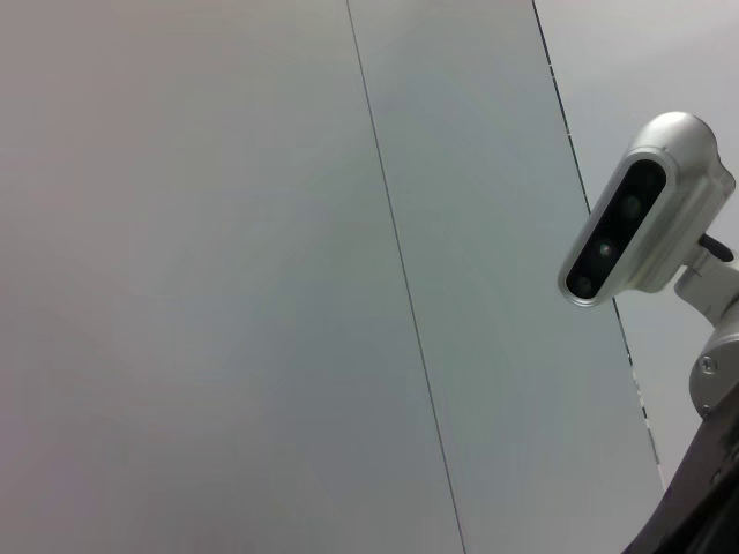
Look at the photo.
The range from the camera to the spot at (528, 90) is 877 millimetres.
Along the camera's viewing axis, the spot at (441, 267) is 654 millimetres out.
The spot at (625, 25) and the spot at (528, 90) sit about 139 millimetres from each other.
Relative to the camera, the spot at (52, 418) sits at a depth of 373 millimetres.
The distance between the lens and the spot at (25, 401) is 367 millimetres.
